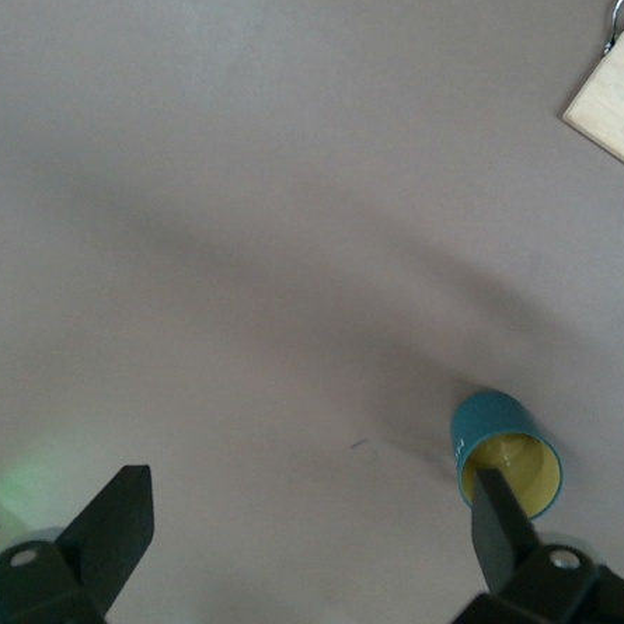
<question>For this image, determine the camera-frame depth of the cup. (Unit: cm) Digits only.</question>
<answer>48.8</answer>
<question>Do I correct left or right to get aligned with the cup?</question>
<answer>right</answer>
